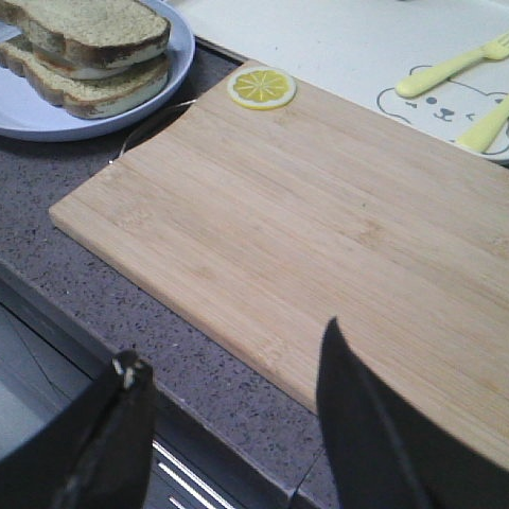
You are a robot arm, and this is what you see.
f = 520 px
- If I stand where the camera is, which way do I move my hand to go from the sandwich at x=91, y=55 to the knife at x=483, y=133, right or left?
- right
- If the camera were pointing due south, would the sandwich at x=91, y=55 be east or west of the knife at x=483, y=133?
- east
